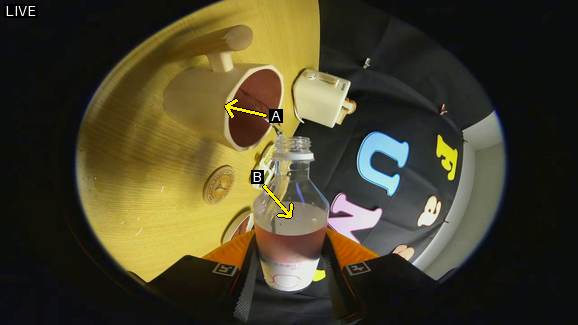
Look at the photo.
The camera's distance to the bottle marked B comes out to 94 mm.
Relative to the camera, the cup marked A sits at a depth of 56 mm.
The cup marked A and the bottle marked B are 84 mm apart.
